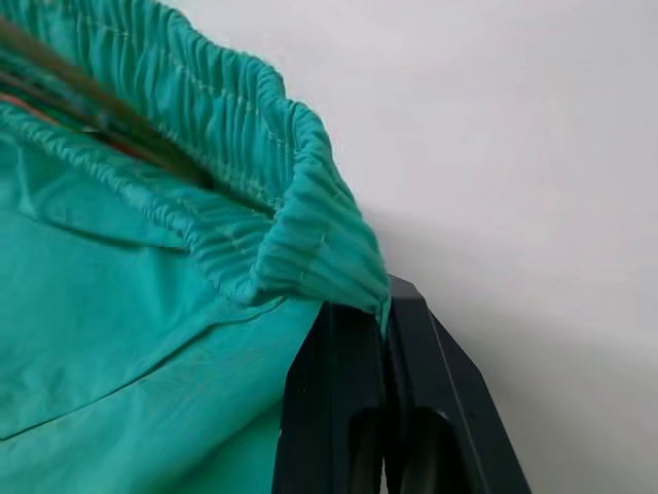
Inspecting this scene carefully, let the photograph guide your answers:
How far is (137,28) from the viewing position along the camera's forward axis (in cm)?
9.2

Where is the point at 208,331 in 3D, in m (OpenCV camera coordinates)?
(-0.031, 0.023, 0.108)

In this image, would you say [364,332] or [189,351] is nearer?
[364,332]

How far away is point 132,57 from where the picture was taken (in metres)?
0.096

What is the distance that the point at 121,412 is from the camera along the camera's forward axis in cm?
10.9

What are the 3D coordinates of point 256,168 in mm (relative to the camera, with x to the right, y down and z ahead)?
(-15, -17, 90)

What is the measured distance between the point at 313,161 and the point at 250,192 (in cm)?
3.4

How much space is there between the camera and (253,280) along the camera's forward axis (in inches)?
2.67

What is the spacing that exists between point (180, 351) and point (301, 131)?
71 millimetres

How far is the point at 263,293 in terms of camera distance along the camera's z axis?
6.9cm

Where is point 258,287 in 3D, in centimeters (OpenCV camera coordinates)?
(-1.1, 0.7, 6.8)

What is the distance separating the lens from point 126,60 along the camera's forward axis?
9.7 centimetres

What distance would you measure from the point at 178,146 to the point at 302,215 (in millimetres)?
55

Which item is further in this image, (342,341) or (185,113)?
(185,113)

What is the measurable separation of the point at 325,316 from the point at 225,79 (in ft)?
0.180

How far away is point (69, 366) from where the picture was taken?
4.79 inches

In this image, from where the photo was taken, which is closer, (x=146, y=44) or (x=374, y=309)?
(x=374, y=309)

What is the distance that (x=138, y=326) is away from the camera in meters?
0.118

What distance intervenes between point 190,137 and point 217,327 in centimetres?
4.9

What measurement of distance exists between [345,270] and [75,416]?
9.9 centimetres

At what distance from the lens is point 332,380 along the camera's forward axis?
0.199 feet
